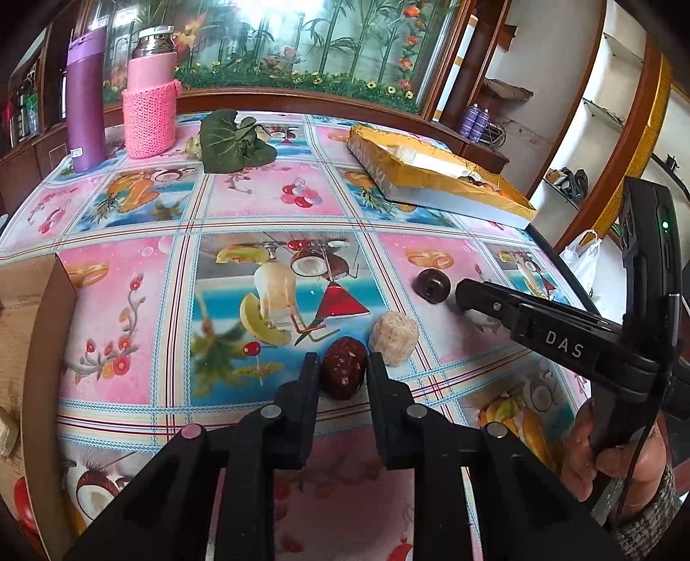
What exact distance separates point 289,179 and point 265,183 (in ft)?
0.10

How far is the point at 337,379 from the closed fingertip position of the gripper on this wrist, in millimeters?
15

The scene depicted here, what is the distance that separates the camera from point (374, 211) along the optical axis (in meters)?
0.26

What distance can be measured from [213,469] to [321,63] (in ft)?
4.56

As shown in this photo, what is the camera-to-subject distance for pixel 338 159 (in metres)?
0.34

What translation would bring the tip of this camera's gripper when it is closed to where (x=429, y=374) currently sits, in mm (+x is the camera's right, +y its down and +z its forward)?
(53, 17, 20)

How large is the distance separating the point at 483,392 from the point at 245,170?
1.021ft

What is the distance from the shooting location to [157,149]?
0.25 m

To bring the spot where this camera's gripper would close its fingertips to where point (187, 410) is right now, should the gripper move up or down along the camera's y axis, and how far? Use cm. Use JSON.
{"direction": "down", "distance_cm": 2.3}

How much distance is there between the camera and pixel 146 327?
122 millimetres

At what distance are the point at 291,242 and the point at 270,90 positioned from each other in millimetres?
1103

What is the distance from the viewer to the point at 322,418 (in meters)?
0.12

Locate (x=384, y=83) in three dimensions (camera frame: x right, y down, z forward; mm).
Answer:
(207, -1049, 1035)

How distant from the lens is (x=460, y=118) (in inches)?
47.58

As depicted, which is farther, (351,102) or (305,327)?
(351,102)

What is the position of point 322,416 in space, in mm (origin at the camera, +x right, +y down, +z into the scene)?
(-11, 62, 120)

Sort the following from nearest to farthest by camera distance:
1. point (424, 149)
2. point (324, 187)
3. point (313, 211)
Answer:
point (313, 211) → point (324, 187) → point (424, 149)

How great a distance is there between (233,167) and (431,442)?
11.86 inches

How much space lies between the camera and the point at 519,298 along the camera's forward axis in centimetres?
12.7

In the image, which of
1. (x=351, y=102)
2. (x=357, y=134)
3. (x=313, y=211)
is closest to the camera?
(x=313, y=211)

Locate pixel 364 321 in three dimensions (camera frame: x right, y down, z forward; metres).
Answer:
(0.013, 0.020, 0.166)

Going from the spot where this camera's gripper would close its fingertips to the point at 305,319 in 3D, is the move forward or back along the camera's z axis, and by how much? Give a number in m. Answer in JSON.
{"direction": "forward", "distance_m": 0.026}

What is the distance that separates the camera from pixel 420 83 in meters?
1.06

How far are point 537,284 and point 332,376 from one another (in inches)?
11.43

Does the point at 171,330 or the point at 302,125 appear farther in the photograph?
the point at 302,125

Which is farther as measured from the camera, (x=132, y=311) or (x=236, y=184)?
(x=236, y=184)

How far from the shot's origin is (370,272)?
0.20 meters
